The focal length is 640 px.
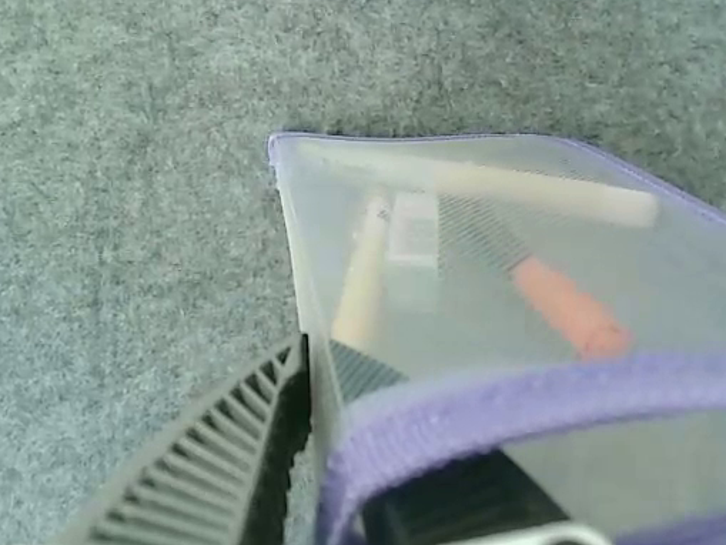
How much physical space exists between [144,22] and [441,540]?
266 millimetres

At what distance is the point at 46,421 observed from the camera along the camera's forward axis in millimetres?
270

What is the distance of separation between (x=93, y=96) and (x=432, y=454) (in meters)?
0.246

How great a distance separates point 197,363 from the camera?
274 mm

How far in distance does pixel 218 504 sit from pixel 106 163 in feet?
0.728

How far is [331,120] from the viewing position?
28.2cm

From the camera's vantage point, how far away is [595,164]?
0.272m

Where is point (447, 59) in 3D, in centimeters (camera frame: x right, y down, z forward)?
(3.8, -9.6, 28.6)

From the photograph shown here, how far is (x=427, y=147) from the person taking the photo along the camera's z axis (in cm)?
27.1

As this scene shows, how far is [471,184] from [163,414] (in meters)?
0.159

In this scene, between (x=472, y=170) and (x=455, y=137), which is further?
(x=455, y=137)

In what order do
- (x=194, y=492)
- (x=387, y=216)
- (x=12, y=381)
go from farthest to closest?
(x=12, y=381) > (x=387, y=216) > (x=194, y=492)

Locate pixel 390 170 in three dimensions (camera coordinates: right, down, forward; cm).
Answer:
(1.1, -4.1, 25.8)

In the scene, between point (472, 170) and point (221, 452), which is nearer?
point (221, 452)

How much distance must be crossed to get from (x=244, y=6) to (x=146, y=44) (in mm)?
46

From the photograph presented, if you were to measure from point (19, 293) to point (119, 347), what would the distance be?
47mm

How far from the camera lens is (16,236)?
272 millimetres

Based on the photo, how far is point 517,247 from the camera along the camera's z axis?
24.2cm

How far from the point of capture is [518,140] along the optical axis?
0.279 meters

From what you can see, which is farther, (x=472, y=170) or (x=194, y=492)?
(x=472, y=170)

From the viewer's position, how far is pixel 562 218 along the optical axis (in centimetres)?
25.7

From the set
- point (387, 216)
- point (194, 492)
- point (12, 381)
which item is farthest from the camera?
point (12, 381)

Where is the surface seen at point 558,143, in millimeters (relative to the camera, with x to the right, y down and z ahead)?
(86, -57, 282)
